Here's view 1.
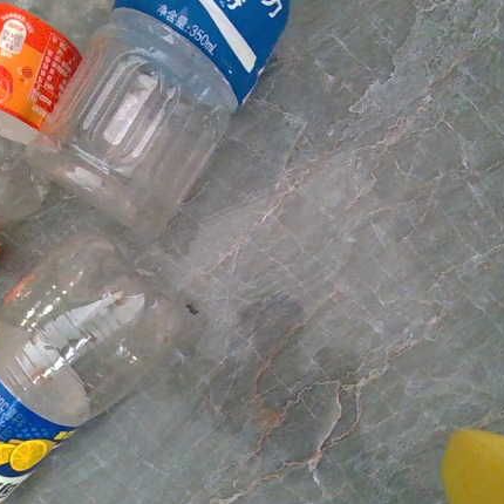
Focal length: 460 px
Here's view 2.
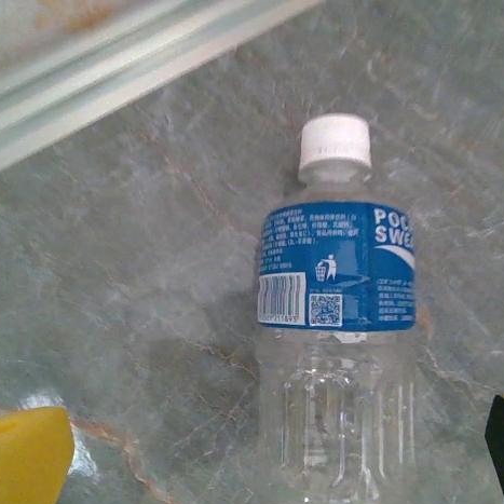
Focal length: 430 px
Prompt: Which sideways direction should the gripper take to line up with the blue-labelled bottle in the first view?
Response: left

